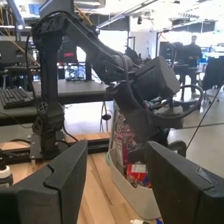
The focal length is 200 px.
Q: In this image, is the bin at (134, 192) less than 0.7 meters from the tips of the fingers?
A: yes
